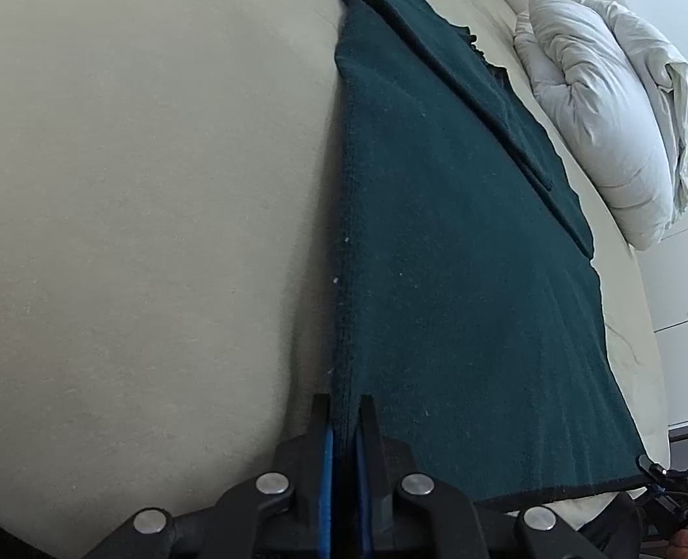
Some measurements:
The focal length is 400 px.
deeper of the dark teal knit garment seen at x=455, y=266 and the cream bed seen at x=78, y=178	The dark teal knit garment
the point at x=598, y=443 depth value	30.5 centimeters
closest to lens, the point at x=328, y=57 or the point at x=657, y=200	The point at x=328, y=57
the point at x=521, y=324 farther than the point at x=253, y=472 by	14.0 centimeters
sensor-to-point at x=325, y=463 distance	8.4 centimeters
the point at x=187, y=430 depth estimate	9.9 centimeters
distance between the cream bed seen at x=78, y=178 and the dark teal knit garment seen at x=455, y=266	18.0 centimeters
